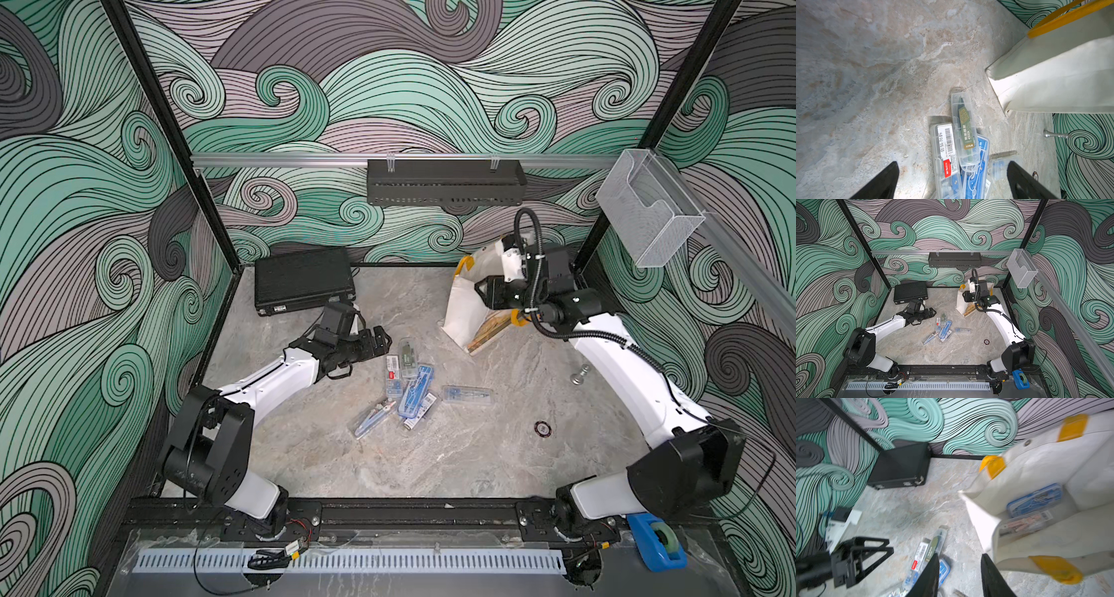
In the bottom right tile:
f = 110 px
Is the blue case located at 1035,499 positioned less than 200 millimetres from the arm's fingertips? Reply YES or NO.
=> NO
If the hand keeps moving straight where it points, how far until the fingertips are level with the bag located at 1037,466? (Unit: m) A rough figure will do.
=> approx. 0.18 metres
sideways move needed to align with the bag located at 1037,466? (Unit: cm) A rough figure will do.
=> right: 17 centimetres
